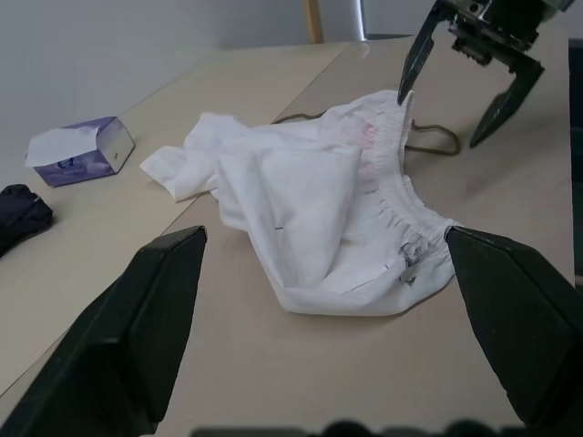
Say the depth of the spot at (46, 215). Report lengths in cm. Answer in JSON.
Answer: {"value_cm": 45.1}
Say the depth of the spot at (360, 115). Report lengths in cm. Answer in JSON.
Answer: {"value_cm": 39.6}
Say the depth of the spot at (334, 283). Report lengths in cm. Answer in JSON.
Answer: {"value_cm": 27.9}
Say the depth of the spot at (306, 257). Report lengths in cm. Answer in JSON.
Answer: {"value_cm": 28.9}
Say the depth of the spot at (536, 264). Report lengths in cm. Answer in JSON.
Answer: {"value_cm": 7.1}
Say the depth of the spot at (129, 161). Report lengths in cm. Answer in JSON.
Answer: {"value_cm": 55.6}
